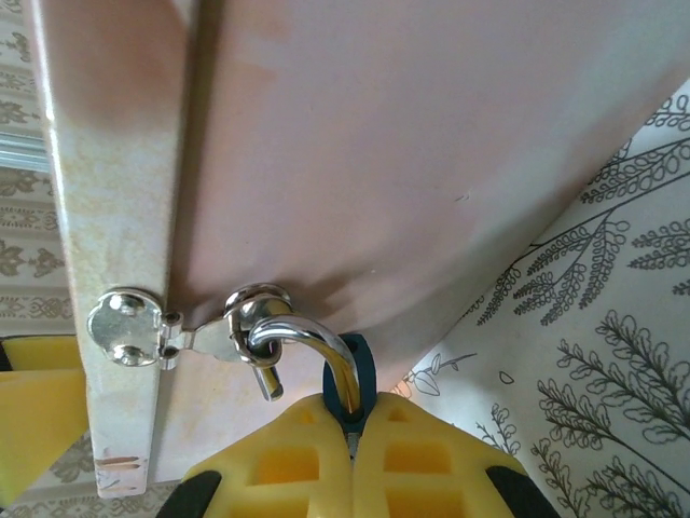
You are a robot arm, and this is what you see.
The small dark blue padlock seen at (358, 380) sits 87 mm from the camera.
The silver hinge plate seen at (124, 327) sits 74 mm from the camera.
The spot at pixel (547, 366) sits 85 mm from the camera.
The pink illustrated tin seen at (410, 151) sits 66 mm from the camera.
